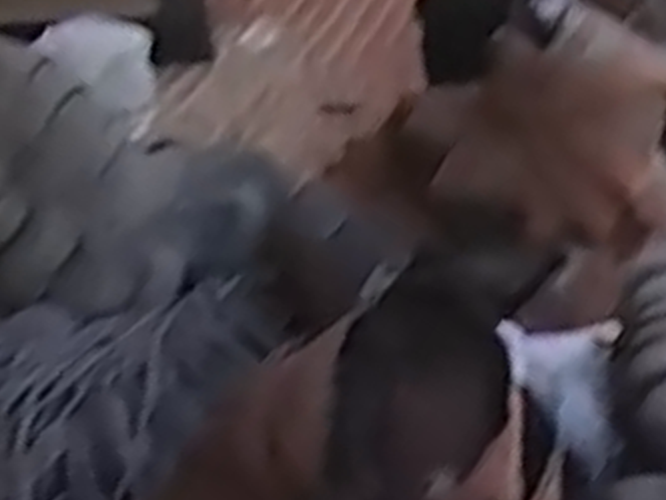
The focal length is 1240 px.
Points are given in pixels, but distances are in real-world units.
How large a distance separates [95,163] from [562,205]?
18.59 inches

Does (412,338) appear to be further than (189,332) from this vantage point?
No

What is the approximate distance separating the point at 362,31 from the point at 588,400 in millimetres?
1071

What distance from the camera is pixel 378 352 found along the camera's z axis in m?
0.943

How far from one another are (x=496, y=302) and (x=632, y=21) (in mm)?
277

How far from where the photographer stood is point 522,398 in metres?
0.866

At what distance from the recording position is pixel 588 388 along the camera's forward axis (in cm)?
101.9

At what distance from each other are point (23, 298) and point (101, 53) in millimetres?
375

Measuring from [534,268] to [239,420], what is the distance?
0.991ft

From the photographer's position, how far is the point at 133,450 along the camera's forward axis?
1084 millimetres

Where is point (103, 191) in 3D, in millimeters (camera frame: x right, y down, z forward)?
(-224, -57, 1253)

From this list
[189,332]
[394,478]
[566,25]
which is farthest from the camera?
[189,332]

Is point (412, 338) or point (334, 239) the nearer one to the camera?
point (412, 338)

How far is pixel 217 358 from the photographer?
1.168m

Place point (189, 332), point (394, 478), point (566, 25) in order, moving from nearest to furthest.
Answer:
point (394, 478) → point (566, 25) → point (189, 332)

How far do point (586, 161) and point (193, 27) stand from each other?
0.968 meters

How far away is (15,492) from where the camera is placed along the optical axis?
1.098 meters

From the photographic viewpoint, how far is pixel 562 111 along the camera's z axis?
3.368 feet

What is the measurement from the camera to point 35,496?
3.530ft

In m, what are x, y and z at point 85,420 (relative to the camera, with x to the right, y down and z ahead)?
(-0.217, 0.151, 1.121)

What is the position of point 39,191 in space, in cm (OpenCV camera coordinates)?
(-28.0, -5.5, 122.8)

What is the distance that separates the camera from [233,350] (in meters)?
1.176
